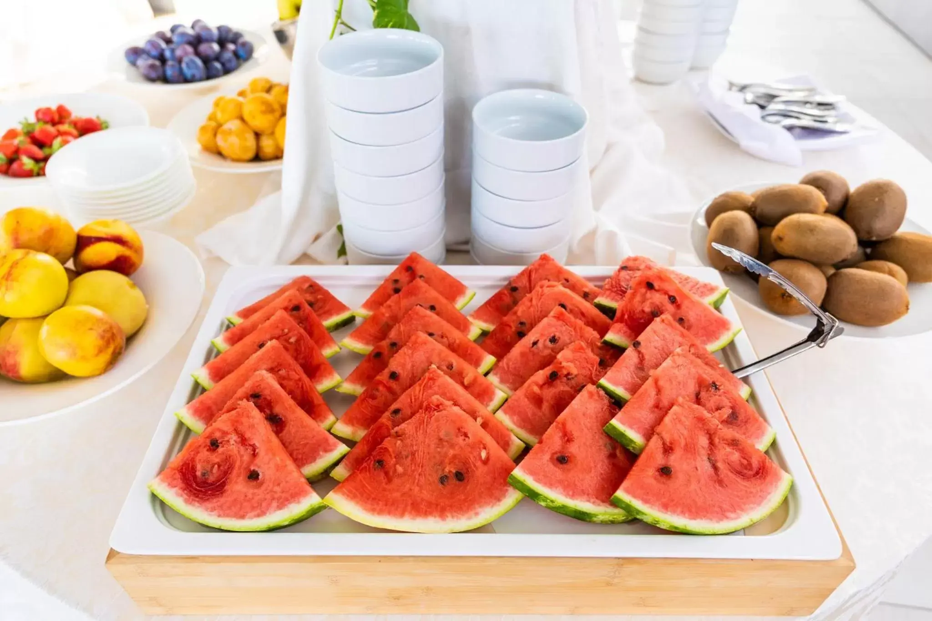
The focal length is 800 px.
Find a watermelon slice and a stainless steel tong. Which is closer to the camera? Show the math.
Watermelon slice: pixel (430, 476), depth ≈ 62.2 cm
Stainless steel tong: pixel (821, 316), depth ≈ 69.7 cm
Depths: 62.2 < 69.7
Answer: watermelon slice
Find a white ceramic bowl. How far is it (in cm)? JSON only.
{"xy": [381, 70], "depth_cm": 77.4}
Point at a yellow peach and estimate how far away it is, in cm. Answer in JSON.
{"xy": [81, 341], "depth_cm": 70.1}
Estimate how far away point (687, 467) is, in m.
0.618
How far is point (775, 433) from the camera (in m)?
0.657
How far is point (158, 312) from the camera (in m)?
0.795
